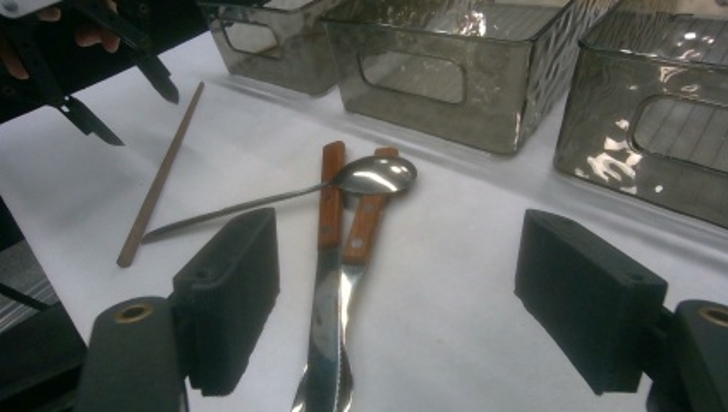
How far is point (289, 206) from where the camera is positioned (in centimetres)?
24.6

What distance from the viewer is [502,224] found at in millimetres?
206

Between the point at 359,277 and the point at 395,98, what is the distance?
14.0cm

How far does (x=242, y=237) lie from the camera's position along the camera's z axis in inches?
3.28

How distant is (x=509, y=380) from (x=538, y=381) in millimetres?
11

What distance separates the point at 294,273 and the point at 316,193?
6.4 cm

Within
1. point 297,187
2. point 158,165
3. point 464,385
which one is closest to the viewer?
point 464,385

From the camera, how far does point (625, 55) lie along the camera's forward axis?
0.161m

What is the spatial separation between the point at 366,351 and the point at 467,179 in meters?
0.124

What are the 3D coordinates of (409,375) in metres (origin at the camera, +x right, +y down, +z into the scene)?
(0.020, 0.072, 0.158)

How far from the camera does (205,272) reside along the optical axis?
7.0 centimetres

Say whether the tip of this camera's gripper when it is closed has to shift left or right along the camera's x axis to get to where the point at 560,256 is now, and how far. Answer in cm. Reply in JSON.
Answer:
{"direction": "right", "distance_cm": 3.4}

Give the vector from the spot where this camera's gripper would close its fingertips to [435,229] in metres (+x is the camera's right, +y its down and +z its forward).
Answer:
(0.032, 0.007, 0.100)

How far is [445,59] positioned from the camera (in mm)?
219

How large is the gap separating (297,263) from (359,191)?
0.057 meters

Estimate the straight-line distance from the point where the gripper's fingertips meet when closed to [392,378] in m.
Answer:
0.081

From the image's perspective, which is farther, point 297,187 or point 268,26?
point 268,26

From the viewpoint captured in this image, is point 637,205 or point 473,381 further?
point 637,205

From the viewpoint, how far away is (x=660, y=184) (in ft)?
0.607

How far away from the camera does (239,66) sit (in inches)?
15.46

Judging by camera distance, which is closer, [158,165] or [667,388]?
[667,388]

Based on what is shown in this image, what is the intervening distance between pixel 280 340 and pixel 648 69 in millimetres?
203

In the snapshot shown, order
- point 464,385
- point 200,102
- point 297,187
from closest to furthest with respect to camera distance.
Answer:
point 464,385 < point 297,187 < point 200,102

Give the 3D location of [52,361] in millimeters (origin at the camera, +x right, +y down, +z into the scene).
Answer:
(-165, 82, 197)

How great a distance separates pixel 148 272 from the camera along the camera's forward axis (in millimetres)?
225

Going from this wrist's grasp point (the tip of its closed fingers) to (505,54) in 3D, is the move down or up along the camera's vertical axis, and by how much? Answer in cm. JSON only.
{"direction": "up", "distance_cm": 8.6}

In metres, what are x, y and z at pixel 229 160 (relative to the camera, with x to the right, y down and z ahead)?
(-0.106, -0.036, 0.295)
